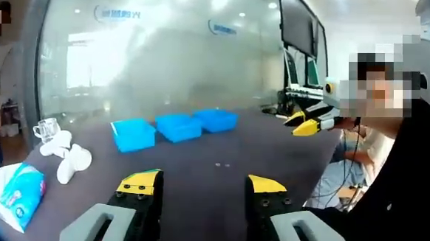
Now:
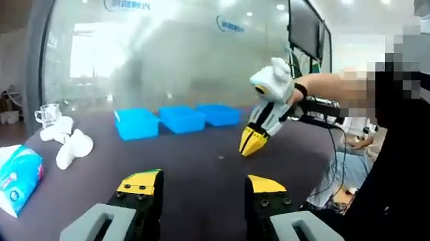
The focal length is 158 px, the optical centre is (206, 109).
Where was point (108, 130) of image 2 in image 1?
[106, 143]
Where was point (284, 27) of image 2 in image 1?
[276, 26]
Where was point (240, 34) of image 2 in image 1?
[233, 36]
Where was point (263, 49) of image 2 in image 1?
[257, 49]
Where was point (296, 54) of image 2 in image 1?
[291, 52]
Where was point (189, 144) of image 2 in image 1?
[187, 152]
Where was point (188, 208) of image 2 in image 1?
[188, 219]
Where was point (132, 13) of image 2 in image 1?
[123, 22]
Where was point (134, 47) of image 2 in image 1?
[129, 56]
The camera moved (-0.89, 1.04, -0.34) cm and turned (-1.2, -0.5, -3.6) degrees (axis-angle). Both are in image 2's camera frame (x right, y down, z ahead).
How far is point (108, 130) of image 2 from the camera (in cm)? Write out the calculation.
Match in image 1: (106, 143)
Lens distortion: too large to triangulate
Depth by eye ≈ 48.2 cm
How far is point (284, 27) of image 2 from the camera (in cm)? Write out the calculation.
Match in image 1: (276, 26)
Lens distortion: too large to triangulate
Depth by eye ≈ 120.9 cm
